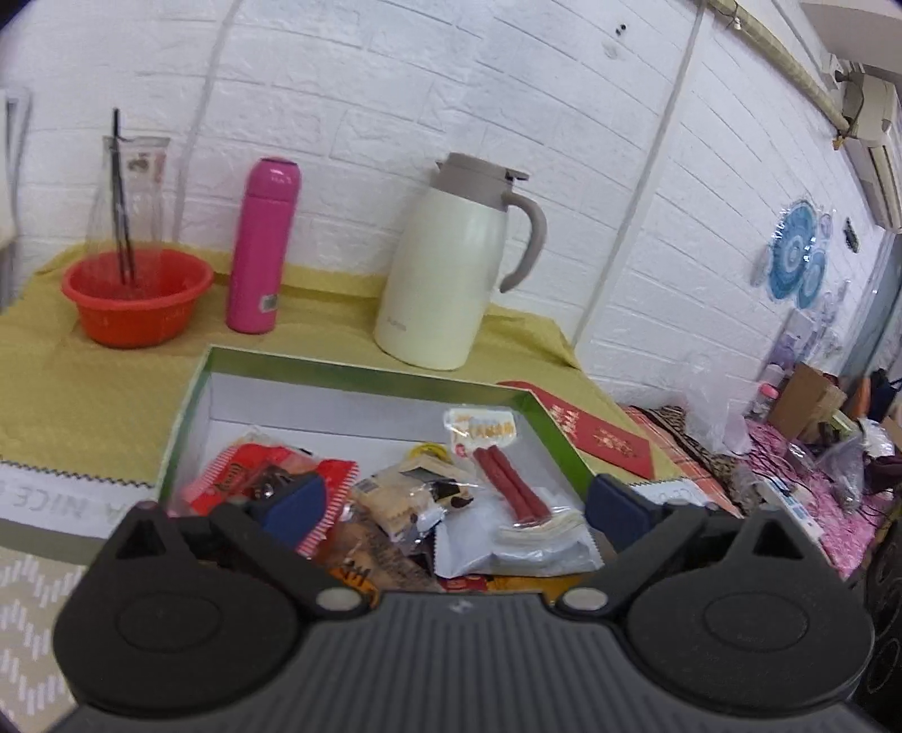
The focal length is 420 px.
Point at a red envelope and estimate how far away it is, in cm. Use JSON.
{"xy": [598, 437], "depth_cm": 49.5}
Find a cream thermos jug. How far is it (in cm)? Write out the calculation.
Pixel: (451, 271)
Endpoints: (398, 243), (515, 287)
Apparent span = √((515 - 398)² + (287 - 243)²) = 125 px
Actual span ≈ 15.0 cm
Depth = focal length × actual span / apparent span = 420 × 15.0 / 125 = 50.4 cm
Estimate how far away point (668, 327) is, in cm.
82.3
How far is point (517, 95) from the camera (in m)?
0.48
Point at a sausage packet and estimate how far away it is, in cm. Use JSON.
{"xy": [508, 485], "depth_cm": 24.6}
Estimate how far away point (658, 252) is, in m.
0.71
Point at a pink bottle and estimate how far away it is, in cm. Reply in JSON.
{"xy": [262, 248], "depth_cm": 40.1}
